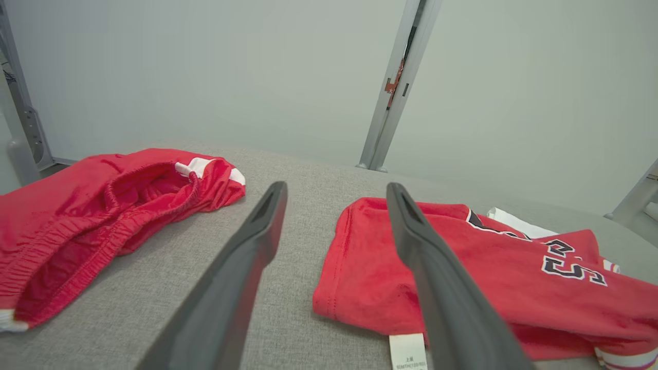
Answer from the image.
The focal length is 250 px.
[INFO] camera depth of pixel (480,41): 62.0 cm.
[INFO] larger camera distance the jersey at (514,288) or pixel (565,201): Pixel (565,201).
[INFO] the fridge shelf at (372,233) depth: Fridge shelf not visible.
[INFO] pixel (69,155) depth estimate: 73.9 cm.
